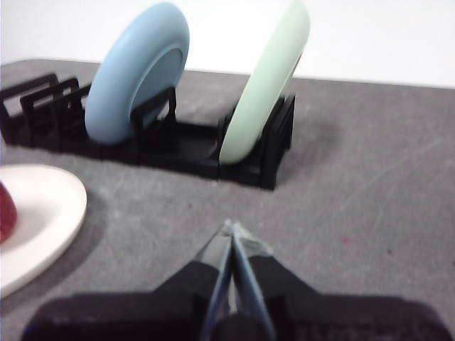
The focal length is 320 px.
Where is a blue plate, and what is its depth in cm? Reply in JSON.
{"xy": [144, 63], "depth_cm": 34.8}
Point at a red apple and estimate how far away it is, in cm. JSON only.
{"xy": [8, 212], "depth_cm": 29.4}
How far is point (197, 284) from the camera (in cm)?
8.3
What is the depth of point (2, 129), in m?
0.460
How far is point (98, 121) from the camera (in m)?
0.357
